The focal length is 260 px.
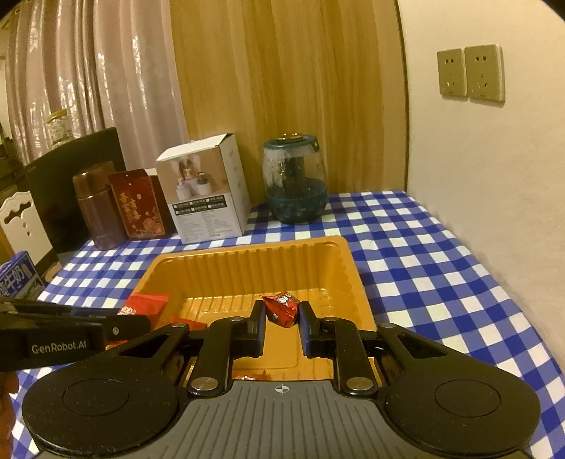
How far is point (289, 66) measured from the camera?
462 millimetres

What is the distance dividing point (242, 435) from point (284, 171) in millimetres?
451

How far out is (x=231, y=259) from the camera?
35.0 cm

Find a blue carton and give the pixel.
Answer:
(20,279)

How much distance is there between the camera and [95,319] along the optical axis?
4.72 inches

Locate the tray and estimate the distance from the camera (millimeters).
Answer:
(247, 257), 348 millimeters

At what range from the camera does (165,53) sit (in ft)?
3.46

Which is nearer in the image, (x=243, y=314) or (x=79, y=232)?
(x=243, y=314)

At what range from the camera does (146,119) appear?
1.24 metres

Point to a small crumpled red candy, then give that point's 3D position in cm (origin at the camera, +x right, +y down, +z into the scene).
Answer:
(282, 307), at (0.0, 3.3, 13.7)

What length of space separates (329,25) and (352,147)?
0.29m

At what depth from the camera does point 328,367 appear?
9.80 inches

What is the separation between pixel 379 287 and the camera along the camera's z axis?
0.34 metres

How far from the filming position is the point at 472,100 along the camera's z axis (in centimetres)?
28.7

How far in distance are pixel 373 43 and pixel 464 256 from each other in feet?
1.55

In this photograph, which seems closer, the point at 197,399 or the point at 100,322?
the point at 197,399

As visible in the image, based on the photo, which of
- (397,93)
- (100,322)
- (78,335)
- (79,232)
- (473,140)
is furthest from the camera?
(79,232)

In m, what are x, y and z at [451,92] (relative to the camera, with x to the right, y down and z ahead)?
(0.290, -0.261, 0.329)

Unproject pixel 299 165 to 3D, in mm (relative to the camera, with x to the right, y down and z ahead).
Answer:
(30, -140, 456)

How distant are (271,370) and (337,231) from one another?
0.972 ft
